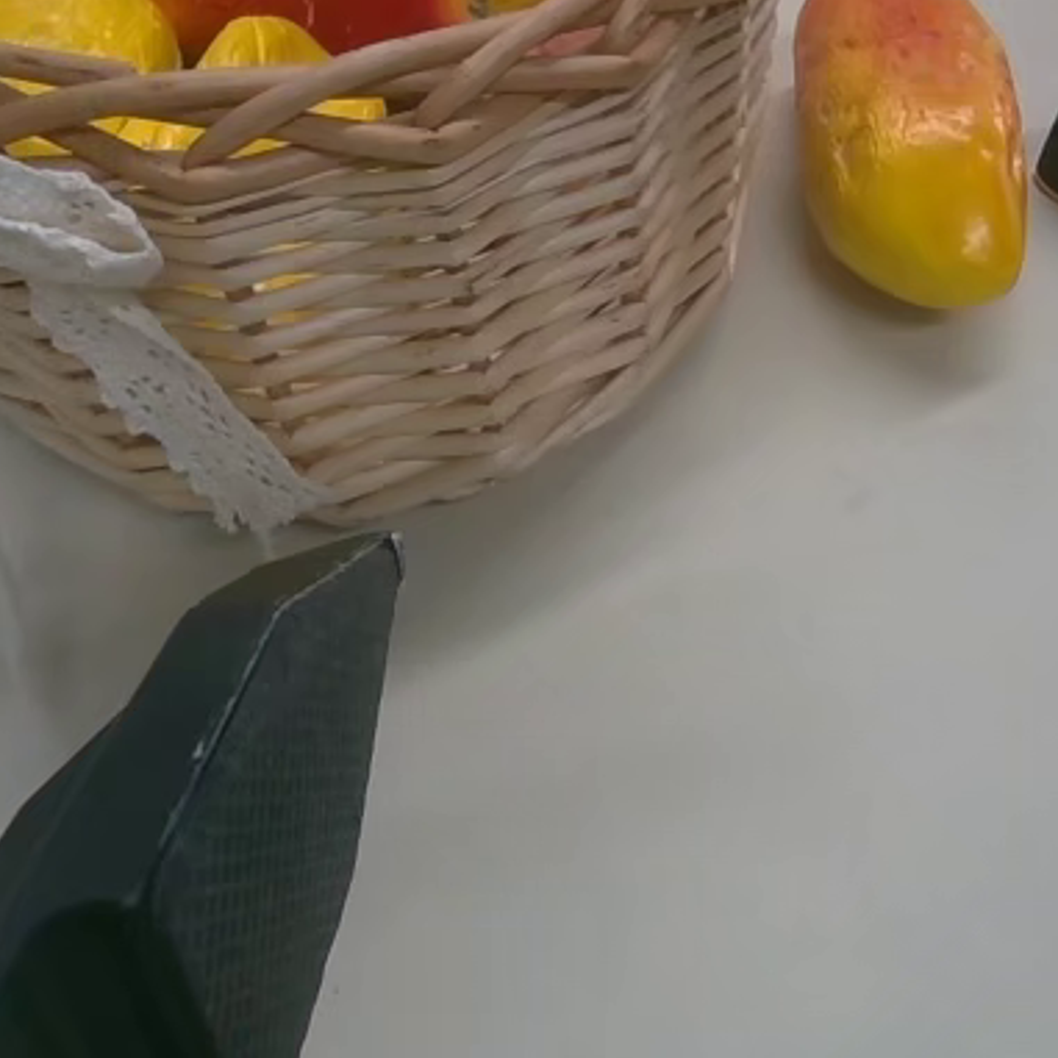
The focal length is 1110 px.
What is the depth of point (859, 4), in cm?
27.9
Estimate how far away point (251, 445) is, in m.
0.19
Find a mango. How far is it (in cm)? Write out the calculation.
Location: (912, 148)
Endpoints: (800, 142), (1019, 130)
Size in the image = √((1019 - 800)² + (142 - 130)²) = 219 px
True size ≈ 5.1 cm
Distance from the camera = focal length × true size / size in the image = 1110 × 5.1 / 219 = 25.8 cm
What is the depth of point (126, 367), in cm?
16.7
